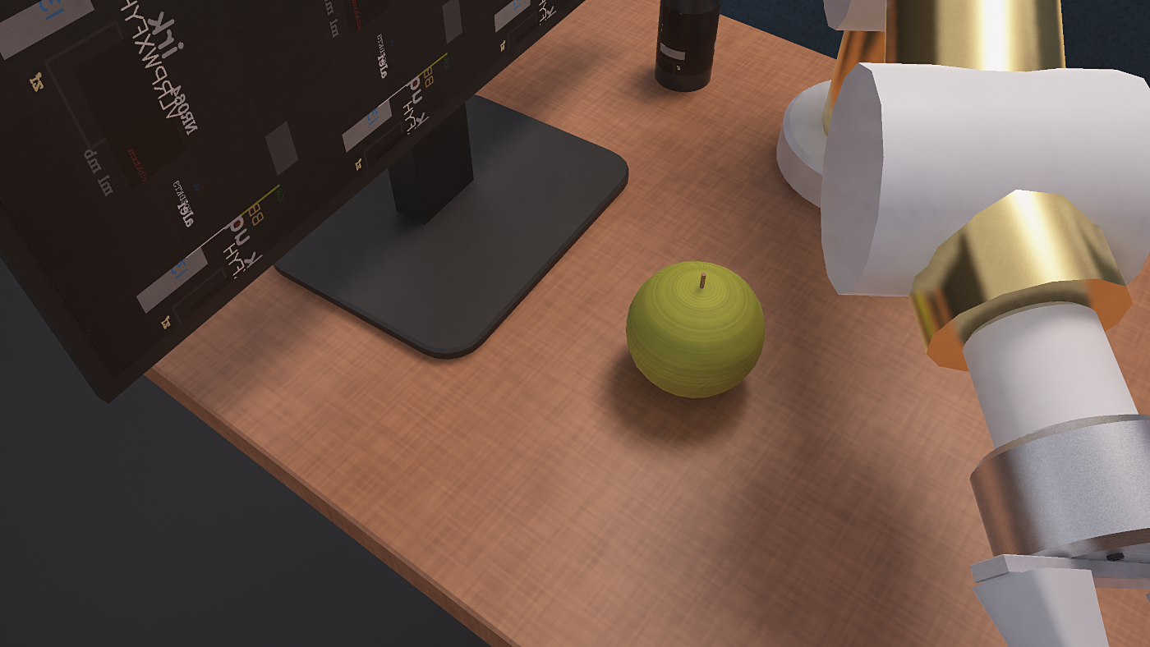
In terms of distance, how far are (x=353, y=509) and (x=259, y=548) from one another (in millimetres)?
1099

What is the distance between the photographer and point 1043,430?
1.023ft

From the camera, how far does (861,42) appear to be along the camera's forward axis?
578 millimetres

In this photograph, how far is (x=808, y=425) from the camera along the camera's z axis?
53.2 cm

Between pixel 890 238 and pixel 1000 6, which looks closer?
pixel 890 238

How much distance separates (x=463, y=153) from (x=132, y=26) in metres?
0.283

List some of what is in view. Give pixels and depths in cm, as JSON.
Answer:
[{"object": "monitor", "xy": [262, 150], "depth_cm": 44.9}]

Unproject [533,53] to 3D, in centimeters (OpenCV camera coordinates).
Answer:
(-3.5, -22.6, 76.8)

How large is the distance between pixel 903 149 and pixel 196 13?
0.956 ft

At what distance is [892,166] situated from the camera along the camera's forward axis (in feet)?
1.131

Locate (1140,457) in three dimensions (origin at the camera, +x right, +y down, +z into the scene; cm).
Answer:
(18.2, 4.3, 29.5)

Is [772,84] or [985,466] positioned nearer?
[985,466]

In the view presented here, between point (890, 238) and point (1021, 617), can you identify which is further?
point (890, 238)

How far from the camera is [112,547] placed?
1490 millimetres

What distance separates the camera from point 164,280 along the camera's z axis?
431mm

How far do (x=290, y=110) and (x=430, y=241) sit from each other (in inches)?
6.81

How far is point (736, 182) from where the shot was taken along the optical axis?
0.666 metres

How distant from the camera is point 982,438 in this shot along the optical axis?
52.6cm
